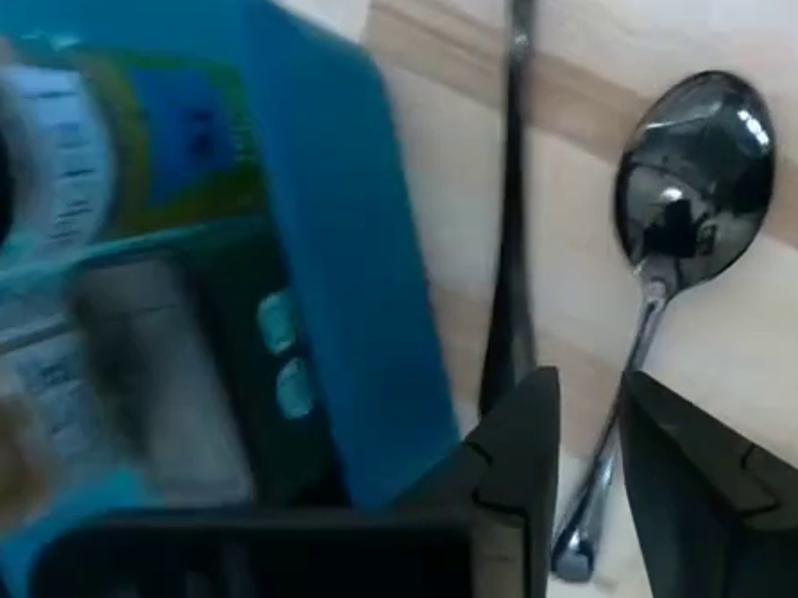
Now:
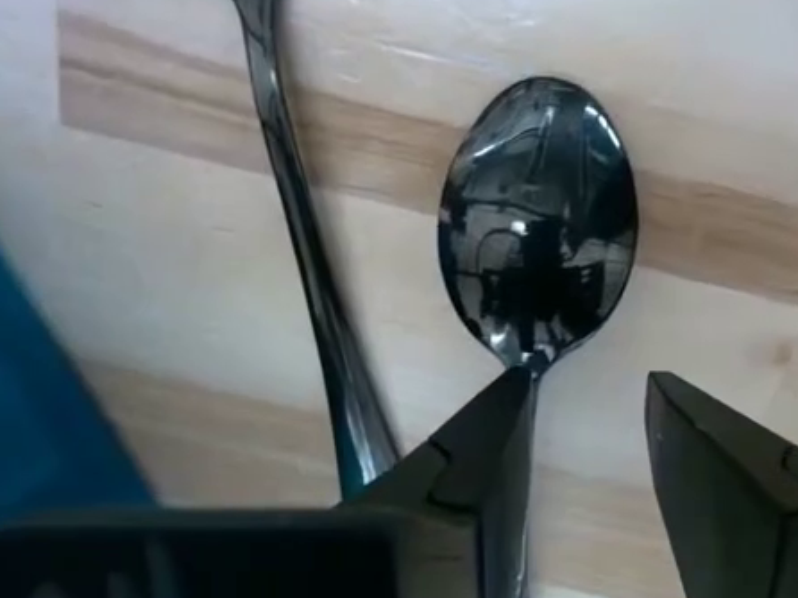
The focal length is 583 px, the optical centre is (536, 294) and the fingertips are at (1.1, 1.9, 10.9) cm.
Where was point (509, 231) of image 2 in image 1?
[662, 193]
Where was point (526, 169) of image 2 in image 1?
[687, 148]
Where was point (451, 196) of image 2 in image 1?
[625, 156]
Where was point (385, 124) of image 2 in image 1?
[592, 87]
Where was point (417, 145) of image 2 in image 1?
[612, 108]
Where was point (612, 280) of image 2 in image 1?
[733, 246]
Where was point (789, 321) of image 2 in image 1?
out of view
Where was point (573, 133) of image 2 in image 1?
[729, 127]
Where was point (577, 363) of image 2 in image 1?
[690, 302]
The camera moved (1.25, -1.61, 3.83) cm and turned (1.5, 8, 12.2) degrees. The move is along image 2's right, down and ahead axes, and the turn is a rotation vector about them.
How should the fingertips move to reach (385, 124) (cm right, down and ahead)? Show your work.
Match in image 1: (592, 87)
Lens distortion: small
With the camera's turn undone = (592, 87) rotated by (-1.5, -8, -12.2) degrees = (468, 105)
Disparity in x = 468 - 385 = 83 px
Pixels from centre = 468 - 536 = -68 px
Depth = (focal length * move right - pixels from centre * move ahead) / disparity = (583 * 1.25 - (-68) * 3.83) / 83 = (728.75 - (-260.44)) / 83 = 989.19 / 83 = 11.9 cm
Right of the camera = (x - centre x) * depth / focal length = (385 - 536) * 11.9 / 583 = -3.1 cm
Down from the camera = (y - centre y) * depth / focal length = (124 - 294) * 11.9 / 583 = -3.5 cm
Offset = (right, down, depth) - fingertips = (-3.1, -3.5, 11.9) - (1.1, 1.9, 10.9) = (-4.2, -5.4, 1.0) cm
Would the fingertips close on that exact spot? no
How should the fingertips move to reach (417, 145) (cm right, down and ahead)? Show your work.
Match in image 1: (612, 108)
Lens distortion: small
With the camera's turn undone = (612, 108) rotated by (-1.5, -8, -12.2) degrees = (492, 122)
Disparity in x = 492 - 417 = 75 px
Pixels from centre = 492 - 536 = -44 px
Depth = (focal length * move right - pixels from centre * move ahead) / disparity = (583 * 1.25 - (-44) * 3.83) / 75 = (728.75 - (-168.52)) / 75 = 897.27 / 75 = 12.0 cm
Right of the camera = (x - centre x) * depth / focal length = (417 - 536) * 12.0 / 583 = -2.4 cm
Down from the camera = (y - centre y) * depth / focal length = (145 - 294) * 12.0 / 583 = -3.1 cm
Offset = (right, down, depth) - fingertips = (-2.4, -3.1, 12.0) - (1.1, 1.9, 10.9) = (-3.5, -5.0, 1.1) cm
Would the fingertips close on that exact spot? no
